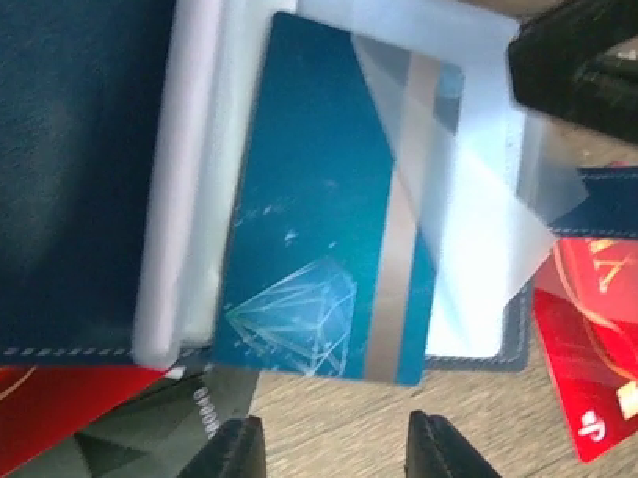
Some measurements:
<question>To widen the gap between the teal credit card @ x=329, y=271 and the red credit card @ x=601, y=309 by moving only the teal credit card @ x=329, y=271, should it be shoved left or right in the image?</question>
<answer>left</answer>
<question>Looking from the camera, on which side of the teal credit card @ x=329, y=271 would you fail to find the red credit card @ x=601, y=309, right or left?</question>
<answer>left</answer>
